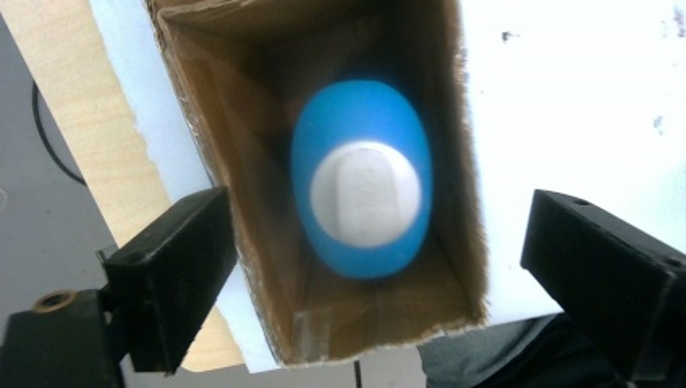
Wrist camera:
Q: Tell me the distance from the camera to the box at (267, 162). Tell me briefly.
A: The depth is 19.7 cm.
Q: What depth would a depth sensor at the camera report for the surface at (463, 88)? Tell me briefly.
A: That's 12.6 cm.
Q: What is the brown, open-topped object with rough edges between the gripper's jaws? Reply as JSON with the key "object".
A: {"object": "cardboard box"}
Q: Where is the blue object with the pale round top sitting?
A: inside the cardboard box
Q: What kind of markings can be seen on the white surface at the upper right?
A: small dark smudges
